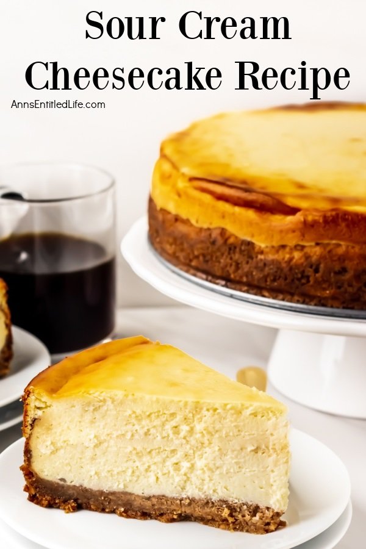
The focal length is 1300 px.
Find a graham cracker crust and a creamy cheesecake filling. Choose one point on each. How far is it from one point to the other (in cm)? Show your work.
Graham cracker crust: at (152, 505), depth ≈ 54.2 cm
Creamy cheesecake filling: at (163, 448), depth ≈ 54.0 cm
Difference in the image plane ≈ 2.5 cm
Depth difference = 54.2 − 54.0 = 0.2 cm
Distance = √(difference in the image plane² + depth difference²) = √(2.5² + 0.2²) = 2.5 cm
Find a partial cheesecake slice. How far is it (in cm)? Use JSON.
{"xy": [155, 438], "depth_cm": 53.9}
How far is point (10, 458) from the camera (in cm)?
55.7
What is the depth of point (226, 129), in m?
0.699
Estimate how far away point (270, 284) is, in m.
0.613
